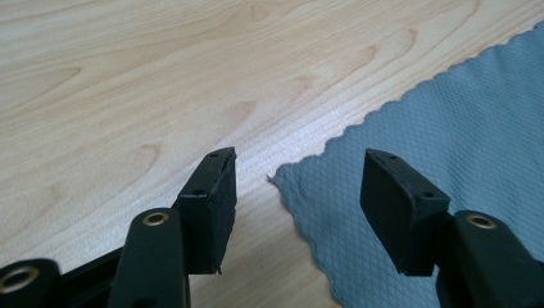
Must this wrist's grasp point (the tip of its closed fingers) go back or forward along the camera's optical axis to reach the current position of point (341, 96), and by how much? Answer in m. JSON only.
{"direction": "forward", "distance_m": 0.035}

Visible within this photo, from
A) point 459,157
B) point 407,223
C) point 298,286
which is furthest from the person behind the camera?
point 459,157

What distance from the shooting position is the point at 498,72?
164 mm

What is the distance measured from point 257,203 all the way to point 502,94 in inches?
6.00

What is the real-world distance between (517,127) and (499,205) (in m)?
0.050

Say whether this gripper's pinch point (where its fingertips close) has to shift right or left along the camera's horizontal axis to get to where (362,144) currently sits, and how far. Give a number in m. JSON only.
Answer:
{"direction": "right", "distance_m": 0.035}

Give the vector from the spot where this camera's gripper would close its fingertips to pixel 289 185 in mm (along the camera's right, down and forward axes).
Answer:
(-2, 6, 11)

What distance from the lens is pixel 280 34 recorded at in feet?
0.545

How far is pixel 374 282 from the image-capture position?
0.109m

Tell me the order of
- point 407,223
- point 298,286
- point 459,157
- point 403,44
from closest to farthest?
1. point 407,223
2. point 298,286
3. point 459,157
4. point 403,44

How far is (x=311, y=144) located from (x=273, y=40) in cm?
7.1

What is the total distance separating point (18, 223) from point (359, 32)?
0.642 feet

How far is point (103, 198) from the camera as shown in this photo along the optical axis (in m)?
0.116

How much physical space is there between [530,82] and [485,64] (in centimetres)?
2.6

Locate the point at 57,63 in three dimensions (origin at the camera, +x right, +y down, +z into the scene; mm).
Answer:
(-113, -48, 145)

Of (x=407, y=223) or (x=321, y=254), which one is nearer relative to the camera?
(x=407, y=223)

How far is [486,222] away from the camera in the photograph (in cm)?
6.4

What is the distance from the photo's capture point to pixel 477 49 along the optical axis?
0.172 m

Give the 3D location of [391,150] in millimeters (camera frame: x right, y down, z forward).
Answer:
(58, -2, 136)

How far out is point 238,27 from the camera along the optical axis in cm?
16.6

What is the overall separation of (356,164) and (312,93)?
1.77 inches

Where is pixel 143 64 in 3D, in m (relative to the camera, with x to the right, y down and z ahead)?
(-0.069, -0.048, 0.149)

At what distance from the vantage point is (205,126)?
0.134m

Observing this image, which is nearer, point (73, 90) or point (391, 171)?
point (391, 171)

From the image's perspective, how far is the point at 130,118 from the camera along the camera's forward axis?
0.133 m

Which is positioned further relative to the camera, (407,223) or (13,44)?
(13,44)

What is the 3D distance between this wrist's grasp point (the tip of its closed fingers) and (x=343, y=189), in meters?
0.026
